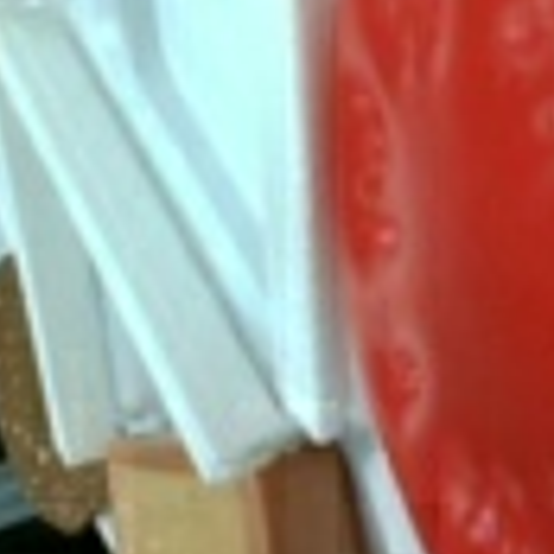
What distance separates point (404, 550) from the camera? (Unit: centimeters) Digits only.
11.6
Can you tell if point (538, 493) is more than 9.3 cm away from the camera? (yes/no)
no
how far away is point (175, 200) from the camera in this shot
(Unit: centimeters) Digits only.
13.0
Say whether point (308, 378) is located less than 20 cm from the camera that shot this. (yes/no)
yes
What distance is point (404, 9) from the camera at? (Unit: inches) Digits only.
2.8
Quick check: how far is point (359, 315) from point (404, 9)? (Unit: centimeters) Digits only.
3.0
